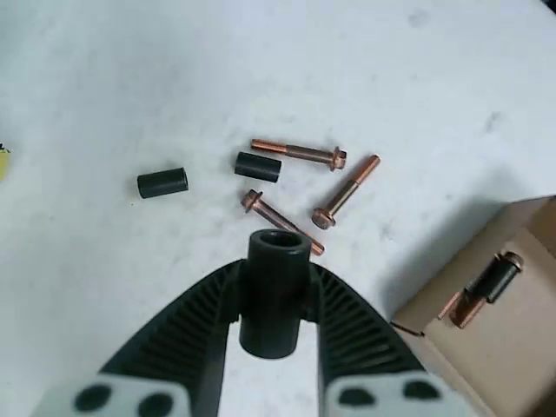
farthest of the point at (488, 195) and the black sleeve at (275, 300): point at (488, 195)
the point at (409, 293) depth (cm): 30
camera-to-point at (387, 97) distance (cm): 31
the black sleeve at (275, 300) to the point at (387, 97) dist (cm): 24
